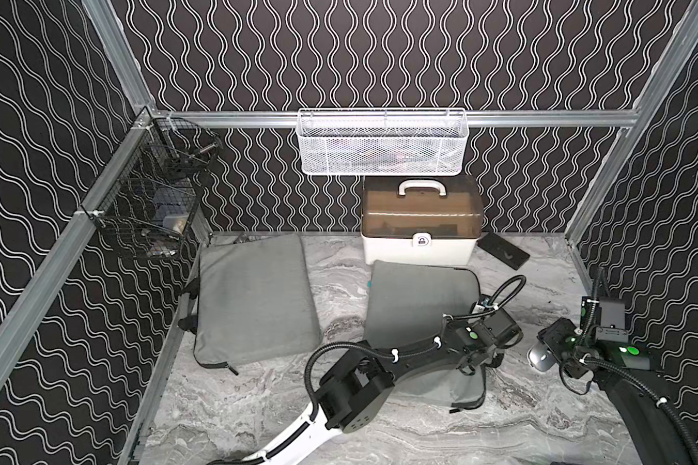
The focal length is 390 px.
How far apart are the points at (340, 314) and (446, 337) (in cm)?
41.7
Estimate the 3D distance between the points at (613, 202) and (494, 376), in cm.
60.4
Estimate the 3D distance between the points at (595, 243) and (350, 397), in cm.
94.6
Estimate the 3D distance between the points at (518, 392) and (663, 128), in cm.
69.7
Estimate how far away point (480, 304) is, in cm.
87.0
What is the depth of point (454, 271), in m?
1.10
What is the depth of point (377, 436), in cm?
84.5
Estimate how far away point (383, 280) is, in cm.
108.2
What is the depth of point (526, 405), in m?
0.89
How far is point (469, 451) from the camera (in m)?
0.83
